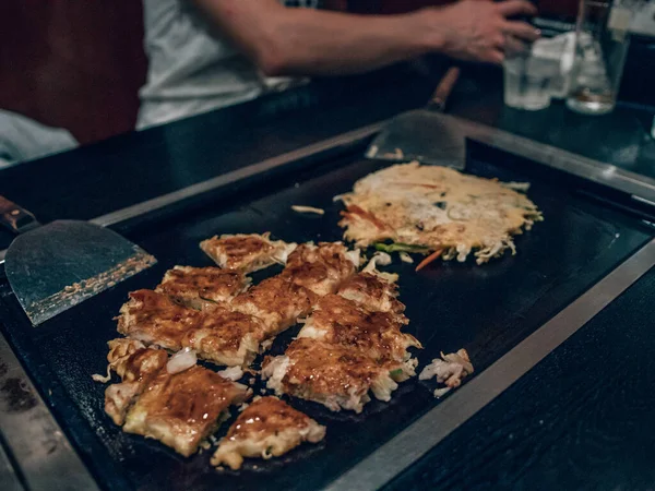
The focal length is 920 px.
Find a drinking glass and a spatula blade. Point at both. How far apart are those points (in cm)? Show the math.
Drinking glass: at (527, 76), depth ≈ 108.3 cm
Spatula blade: at (69, 265), depth ≈ 79.6 cm
Difference in the image plane ≈ 50.8 cm
Depth difference = 108.3 − 79.6 = 28.7 cm
Distance = √(difference in the image plane² + depth difference²) = √(50.8² + 28.7²) = 58.3 cm
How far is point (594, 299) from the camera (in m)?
0.765
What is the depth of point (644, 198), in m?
0.876
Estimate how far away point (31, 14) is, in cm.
130.7
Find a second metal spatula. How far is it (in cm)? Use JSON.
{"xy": [421, 133], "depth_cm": 99.7}
